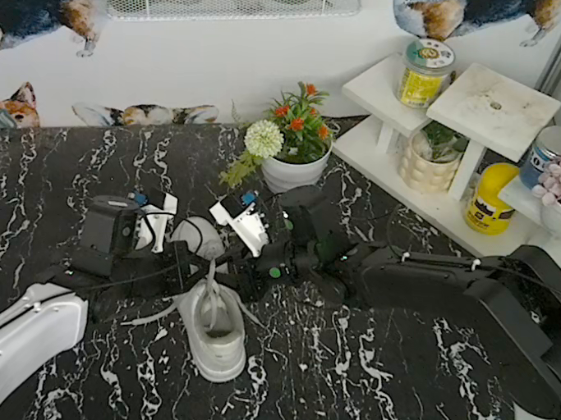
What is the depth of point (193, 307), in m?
0.887
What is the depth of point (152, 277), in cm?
77.0
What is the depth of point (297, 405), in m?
0.883
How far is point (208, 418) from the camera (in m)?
0.871
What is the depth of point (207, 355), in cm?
84.6
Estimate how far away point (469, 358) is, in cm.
92.7
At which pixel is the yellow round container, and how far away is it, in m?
(489, 214), 1.005 m
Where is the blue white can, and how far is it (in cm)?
(550, 143), 87.2 cm
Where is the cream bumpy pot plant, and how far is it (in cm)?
(428, 165), 106.4 cm
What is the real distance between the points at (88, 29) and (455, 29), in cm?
66.7
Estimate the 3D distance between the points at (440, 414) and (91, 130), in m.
0.814
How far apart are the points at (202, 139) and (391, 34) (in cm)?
40.6
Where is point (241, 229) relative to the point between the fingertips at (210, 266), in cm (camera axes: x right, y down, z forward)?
4.3, -5.6, -4.0
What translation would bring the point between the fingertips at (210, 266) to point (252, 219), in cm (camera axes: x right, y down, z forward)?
5.8, -6.9, -3.2
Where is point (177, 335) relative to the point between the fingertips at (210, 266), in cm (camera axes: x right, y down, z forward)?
-5.3, 11.8, 7.6
